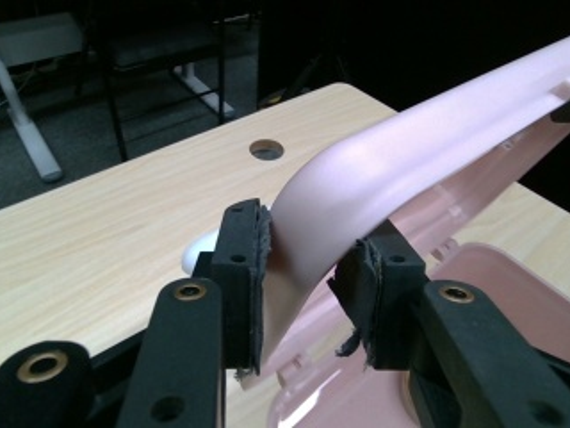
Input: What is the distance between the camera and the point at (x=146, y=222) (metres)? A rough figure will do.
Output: 0.44
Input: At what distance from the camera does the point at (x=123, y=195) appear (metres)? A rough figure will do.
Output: 0.46
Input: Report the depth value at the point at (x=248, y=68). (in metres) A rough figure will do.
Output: 2.07
